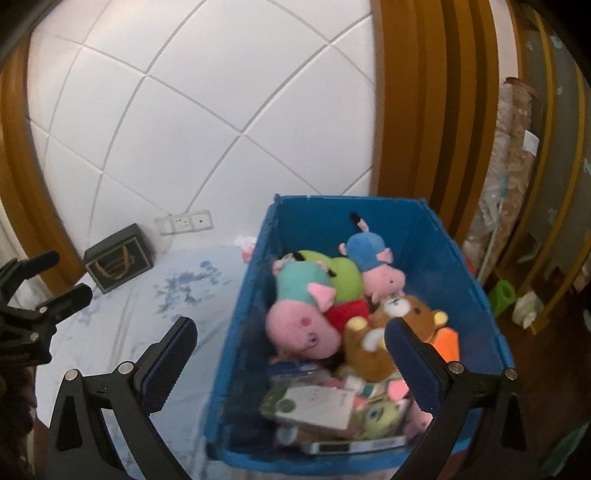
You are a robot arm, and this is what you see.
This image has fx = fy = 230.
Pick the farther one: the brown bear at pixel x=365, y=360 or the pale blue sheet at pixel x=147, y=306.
the pale blue sheet
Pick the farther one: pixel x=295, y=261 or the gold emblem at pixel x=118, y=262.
the gold emblem at pixel x=118, y=262
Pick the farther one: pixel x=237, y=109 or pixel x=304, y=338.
pixel x=237, y=109
